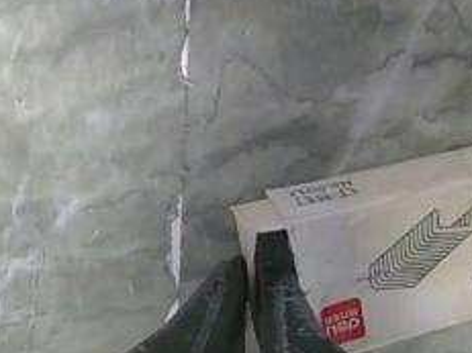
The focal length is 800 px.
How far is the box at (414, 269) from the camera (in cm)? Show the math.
Real size ≈ 3.3 cm
Endpoints: (392, 165), (428, 330)
Apparent size = √((428 - 392)² + (330 - 165)²) = 169 px
Distance = focal length × real size / apparent size = 800 × 3.3 / 169 = 15.6 cm
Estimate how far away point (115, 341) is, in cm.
15.6
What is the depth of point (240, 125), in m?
0.148
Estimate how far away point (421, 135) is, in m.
0.158
